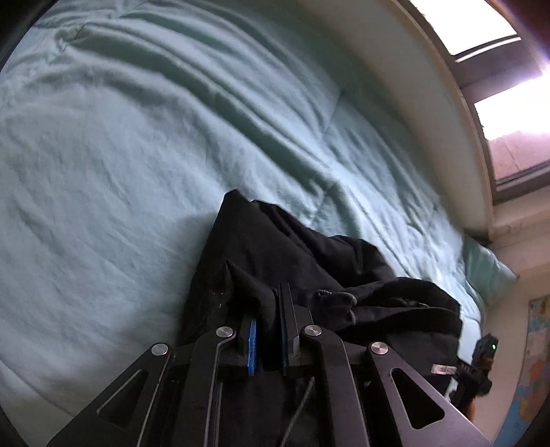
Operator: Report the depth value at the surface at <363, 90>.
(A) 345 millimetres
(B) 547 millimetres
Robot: (A) 345 millimetres
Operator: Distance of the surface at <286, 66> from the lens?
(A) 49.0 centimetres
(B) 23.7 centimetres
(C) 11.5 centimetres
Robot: (B) 23.7 centimetres
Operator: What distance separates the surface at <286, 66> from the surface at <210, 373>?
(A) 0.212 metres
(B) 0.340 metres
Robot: (B) 0.340 metres
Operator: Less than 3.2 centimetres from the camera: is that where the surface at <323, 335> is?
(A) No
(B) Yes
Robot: (A) No
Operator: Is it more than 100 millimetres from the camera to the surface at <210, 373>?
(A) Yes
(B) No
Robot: (B) No
